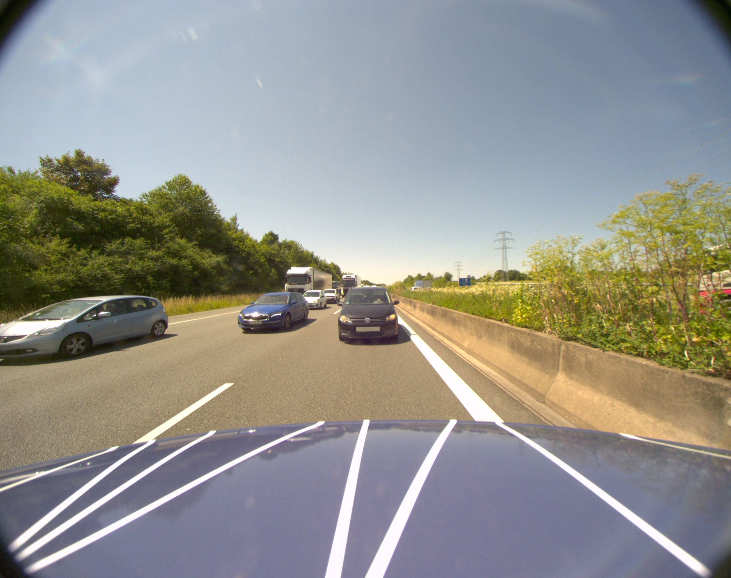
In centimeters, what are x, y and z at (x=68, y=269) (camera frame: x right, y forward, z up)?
(-1743, 1500, 128)

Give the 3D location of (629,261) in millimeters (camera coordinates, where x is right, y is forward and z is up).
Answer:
(2534, 2476, 293)

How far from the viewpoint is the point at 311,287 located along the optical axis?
28.5m

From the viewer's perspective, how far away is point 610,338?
300 centimetres

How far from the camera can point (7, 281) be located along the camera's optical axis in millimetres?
11867

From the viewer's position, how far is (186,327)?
1208 cm

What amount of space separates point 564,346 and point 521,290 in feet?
6.87

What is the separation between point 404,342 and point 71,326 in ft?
28.4

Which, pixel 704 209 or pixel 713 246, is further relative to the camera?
pixel 704 209

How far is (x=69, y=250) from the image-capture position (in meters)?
16.1

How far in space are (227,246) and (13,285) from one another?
69.0ft

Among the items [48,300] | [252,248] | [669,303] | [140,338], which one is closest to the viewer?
[669,303]

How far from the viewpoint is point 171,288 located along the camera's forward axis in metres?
22.4

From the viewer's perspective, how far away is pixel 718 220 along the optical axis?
6.25 feet

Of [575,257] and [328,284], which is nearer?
[575,257]

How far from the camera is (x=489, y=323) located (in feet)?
19.0

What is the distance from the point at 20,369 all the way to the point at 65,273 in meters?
13.7

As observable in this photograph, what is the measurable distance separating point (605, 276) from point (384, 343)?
550 cm

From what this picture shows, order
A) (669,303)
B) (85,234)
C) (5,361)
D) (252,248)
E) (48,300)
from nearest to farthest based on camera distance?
(669,303) < (5,361) < (48,300) < (85,234) < (252,248)

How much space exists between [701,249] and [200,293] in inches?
1157

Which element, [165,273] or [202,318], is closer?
[202,318]

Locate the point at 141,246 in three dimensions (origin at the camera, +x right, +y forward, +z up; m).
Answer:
(-17.53, 19.99, 3.55)

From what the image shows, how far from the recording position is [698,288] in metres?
2.08
